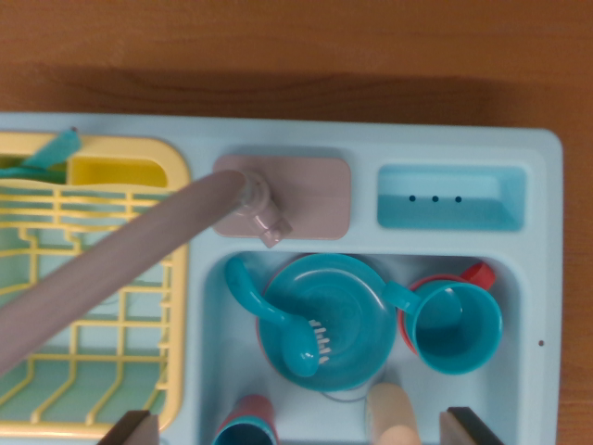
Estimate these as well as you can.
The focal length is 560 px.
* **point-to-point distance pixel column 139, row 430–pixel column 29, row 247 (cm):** 31.8
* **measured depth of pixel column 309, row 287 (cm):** 40.6
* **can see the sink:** True
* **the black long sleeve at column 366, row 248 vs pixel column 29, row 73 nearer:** Not visible
